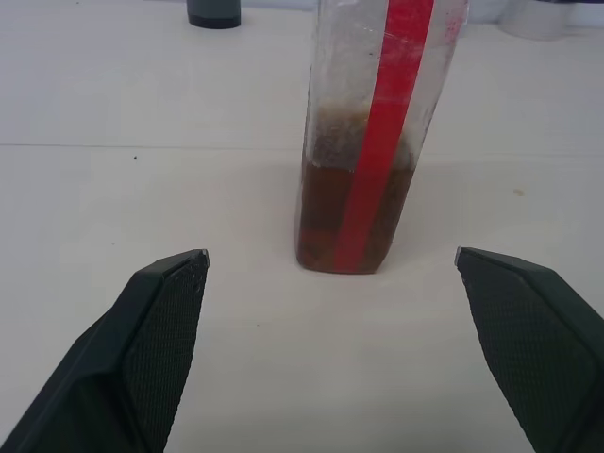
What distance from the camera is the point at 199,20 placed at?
0.414 metres

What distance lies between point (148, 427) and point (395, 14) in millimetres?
124

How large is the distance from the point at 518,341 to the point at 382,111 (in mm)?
86

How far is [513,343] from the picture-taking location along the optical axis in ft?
0.252

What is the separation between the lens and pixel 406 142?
13.6 centimetres

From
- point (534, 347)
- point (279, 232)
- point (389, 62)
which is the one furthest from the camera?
point (279, 232)

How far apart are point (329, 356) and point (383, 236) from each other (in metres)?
0.057

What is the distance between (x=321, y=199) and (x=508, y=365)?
9.2 cm

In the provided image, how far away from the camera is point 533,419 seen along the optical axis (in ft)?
0.231

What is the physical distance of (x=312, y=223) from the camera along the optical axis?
0.160m

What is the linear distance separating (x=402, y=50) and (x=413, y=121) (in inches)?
0.97

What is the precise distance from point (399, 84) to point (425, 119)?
0.055ft

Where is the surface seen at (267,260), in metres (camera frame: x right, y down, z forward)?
(-0.016, 0.015, 0.172)

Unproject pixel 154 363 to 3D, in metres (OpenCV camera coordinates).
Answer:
(-0.027, 0.024, 0.067)

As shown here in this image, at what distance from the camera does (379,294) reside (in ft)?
0.527

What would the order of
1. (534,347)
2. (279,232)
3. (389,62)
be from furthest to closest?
(279,232), (389,62), (534,347)

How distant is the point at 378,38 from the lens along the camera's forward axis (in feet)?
0.381

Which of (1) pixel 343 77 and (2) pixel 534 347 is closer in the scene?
(2) pixel 534 347

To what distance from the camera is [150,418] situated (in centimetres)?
6.5

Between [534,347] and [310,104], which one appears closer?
[534,347]

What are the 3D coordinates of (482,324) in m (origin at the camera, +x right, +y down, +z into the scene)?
(0.044, 0.023, 0.090)

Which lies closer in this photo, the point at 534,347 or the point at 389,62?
the point at 534,347

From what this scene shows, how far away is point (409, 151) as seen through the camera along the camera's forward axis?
0.139 metres
